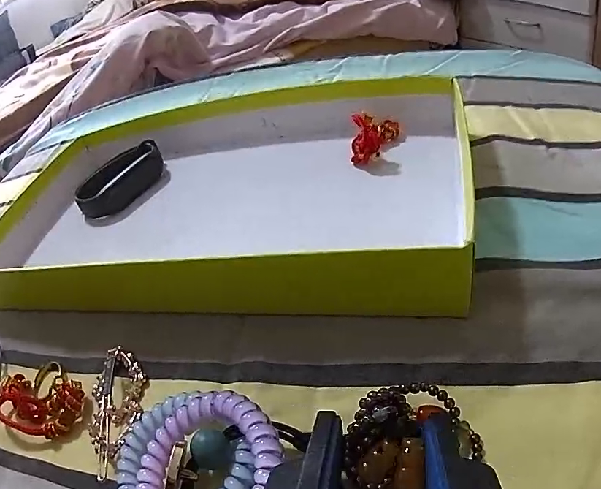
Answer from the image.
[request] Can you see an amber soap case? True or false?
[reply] false
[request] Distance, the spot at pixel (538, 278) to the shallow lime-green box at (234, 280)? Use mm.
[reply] 114
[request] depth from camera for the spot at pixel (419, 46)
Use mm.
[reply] 1060
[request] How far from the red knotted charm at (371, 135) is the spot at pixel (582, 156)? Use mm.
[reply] 118
